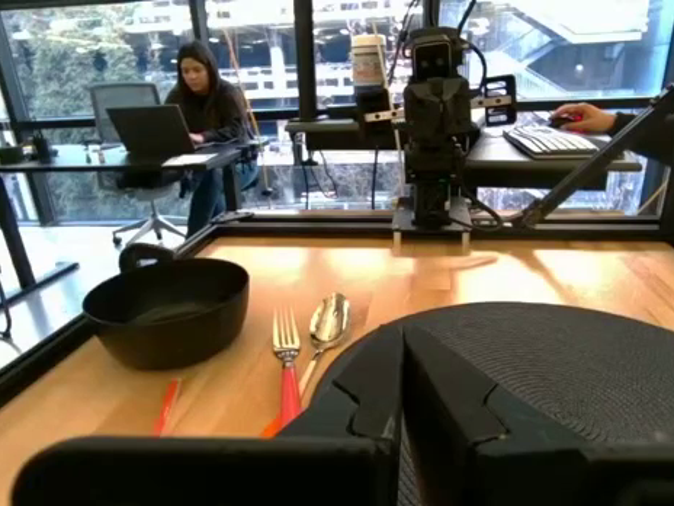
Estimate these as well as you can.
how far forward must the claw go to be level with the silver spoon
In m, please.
about 0.359 m
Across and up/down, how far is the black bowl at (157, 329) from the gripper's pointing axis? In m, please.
left: 0.182 m / down: 0.139 m
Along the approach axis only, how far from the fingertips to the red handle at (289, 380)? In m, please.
about 0.259 m
